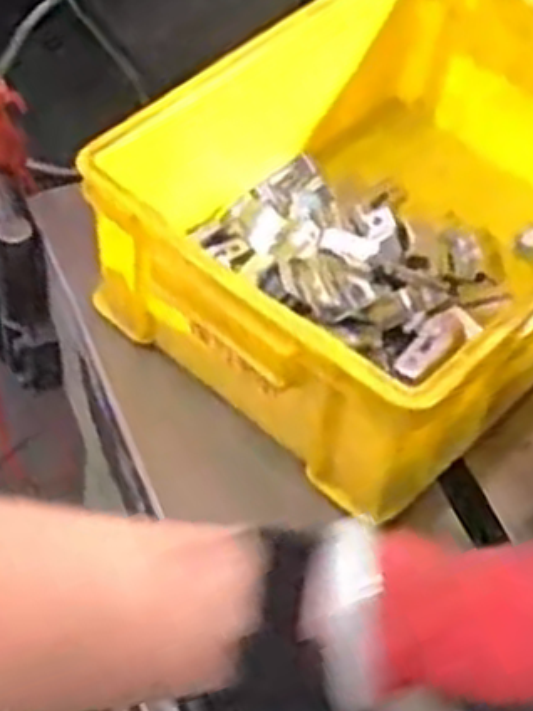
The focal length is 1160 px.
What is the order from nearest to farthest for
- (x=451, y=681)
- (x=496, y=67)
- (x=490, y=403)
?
(x=451, y=681), (x=490, y=403), (x=496, y=67)

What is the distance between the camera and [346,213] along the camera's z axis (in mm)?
809

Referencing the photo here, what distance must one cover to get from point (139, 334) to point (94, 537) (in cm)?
37.8

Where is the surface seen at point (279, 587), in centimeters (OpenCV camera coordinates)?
(0.4, 7.6, 37.7)

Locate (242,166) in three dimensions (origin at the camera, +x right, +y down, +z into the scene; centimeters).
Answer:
(-1.8, -12.7, 80.3)

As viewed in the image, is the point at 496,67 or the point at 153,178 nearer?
the point at 153,178

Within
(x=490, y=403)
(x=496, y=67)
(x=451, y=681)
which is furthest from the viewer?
(x=496, y=67)

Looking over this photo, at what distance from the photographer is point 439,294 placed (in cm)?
76.8

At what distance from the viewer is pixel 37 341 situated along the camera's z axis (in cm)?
86.9

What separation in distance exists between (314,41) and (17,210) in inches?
9.26

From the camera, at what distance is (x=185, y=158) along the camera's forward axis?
2.456ft

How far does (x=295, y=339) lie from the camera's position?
0.610 m

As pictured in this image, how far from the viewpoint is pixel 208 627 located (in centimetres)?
37.5

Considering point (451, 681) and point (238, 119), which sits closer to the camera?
point (451, 681)

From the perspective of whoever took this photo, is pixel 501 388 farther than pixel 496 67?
No

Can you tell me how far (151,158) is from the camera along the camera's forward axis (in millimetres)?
725

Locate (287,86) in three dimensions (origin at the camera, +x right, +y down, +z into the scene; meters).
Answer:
(0.013, -0.178, 0.797)

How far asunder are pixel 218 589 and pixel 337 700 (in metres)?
0.054

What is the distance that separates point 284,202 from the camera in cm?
82.0

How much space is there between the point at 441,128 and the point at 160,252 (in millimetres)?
327

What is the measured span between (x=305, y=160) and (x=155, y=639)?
539 millimetres

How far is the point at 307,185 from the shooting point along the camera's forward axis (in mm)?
847

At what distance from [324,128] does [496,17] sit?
0.463 feet
